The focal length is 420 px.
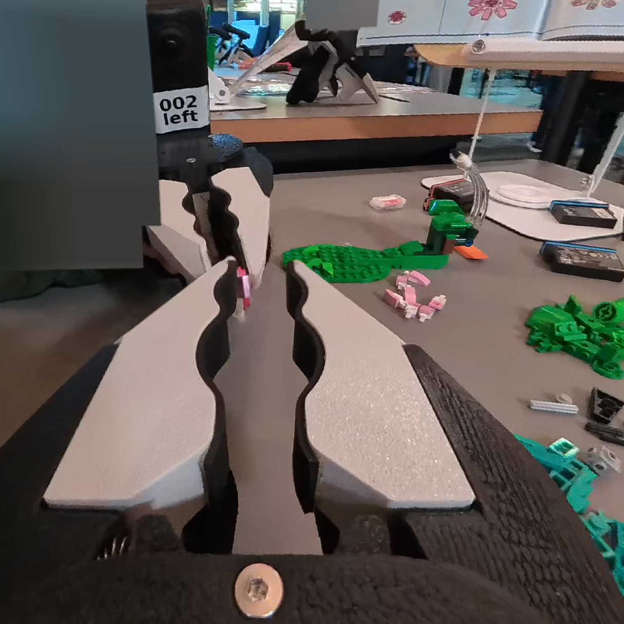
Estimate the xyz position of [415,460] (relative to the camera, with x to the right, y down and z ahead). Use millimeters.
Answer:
(16, 25, 73)

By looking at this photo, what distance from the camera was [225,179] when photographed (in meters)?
0.228

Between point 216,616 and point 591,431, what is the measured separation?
0.801ft

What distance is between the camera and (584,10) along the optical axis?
1.393 feet

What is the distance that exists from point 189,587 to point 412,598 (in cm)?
2.7

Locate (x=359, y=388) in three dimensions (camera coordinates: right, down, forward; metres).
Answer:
(0.008, 0.015, 0.086)

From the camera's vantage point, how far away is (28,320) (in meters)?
0.277

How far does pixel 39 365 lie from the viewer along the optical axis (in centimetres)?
24.1

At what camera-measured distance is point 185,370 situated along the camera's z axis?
8.6 cm

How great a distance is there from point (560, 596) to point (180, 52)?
0.273m

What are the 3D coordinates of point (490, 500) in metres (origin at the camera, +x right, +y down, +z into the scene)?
(0.026, 0.029, 0.069)

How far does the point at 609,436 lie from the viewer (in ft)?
0.758

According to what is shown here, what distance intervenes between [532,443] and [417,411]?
0.163m

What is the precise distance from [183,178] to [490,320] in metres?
0.235

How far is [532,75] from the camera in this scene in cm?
456.7

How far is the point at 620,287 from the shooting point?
37.6cm

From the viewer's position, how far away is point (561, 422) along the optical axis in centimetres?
24.0
